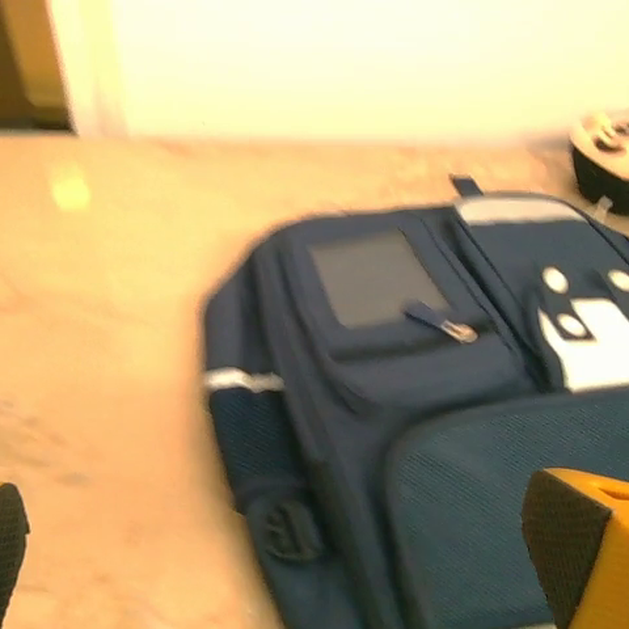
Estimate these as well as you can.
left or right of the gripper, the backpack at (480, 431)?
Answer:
Right.
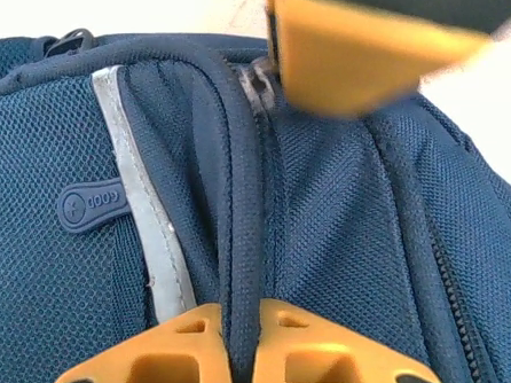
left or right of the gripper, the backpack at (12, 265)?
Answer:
Left.
